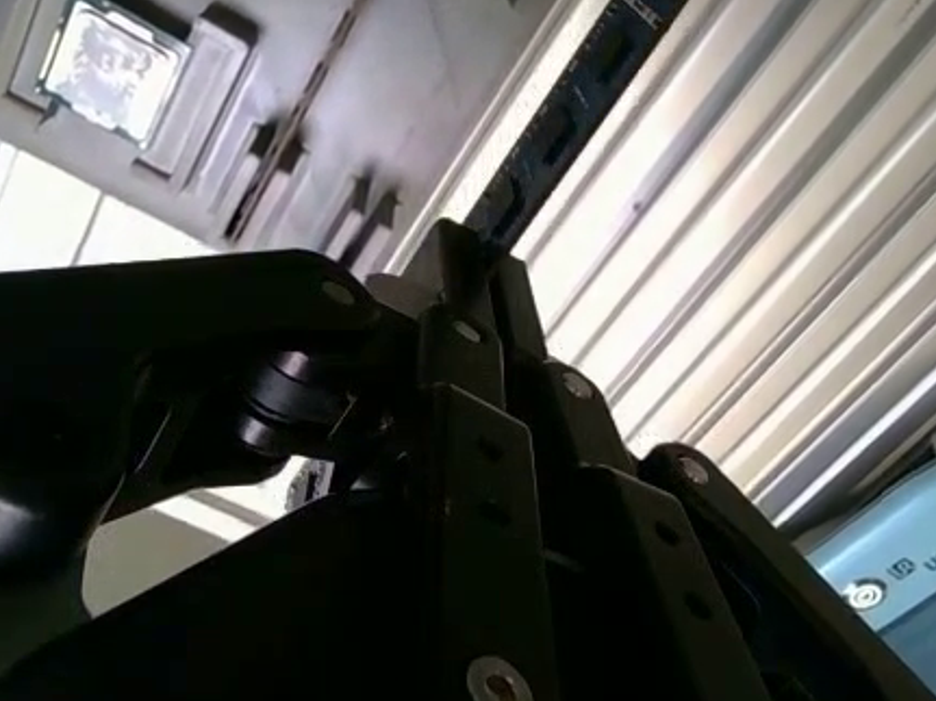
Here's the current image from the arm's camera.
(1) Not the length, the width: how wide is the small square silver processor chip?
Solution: around 0.036 m
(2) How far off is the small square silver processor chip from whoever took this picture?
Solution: around 0.256 m
